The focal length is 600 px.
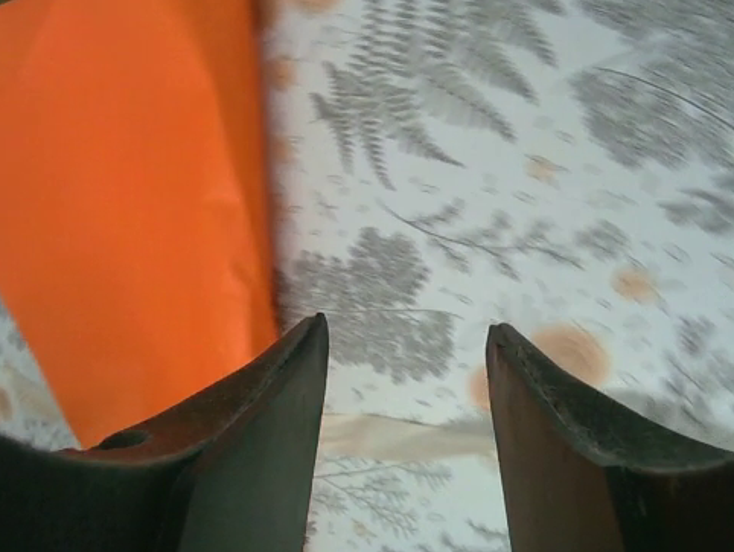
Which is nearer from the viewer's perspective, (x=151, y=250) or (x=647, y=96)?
(x=647, y=96)

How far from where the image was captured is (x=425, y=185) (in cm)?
30.4

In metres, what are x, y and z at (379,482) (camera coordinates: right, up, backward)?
(0.008, -0.127, -0.374)

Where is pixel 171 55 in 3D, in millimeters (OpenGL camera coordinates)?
(-102, 115, -315)

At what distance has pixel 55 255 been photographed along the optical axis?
0.406 metres

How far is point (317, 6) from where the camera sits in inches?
12.45

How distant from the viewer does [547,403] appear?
0.298 feet

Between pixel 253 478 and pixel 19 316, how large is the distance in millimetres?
402

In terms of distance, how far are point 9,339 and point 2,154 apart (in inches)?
11.35

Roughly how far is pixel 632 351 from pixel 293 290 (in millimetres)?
202

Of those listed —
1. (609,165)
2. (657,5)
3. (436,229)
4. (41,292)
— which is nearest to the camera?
(657,5)

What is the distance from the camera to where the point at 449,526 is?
1.149 ft

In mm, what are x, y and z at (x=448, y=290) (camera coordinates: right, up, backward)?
(43, -7, -312)

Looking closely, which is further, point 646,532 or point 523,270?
point 523,270

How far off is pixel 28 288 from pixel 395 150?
27.3 cm

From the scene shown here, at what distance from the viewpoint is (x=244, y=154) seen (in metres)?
0.335

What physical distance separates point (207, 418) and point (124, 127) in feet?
0.985

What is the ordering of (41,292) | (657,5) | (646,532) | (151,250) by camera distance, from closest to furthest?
(646,532)
(657,5)
(151,250)
(41,292)

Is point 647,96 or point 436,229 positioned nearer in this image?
point 647,96

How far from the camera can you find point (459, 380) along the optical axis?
322mm

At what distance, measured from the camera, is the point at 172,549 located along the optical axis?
0.060m

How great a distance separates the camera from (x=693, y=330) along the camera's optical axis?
0.247 metres

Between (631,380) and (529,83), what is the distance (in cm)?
14.3
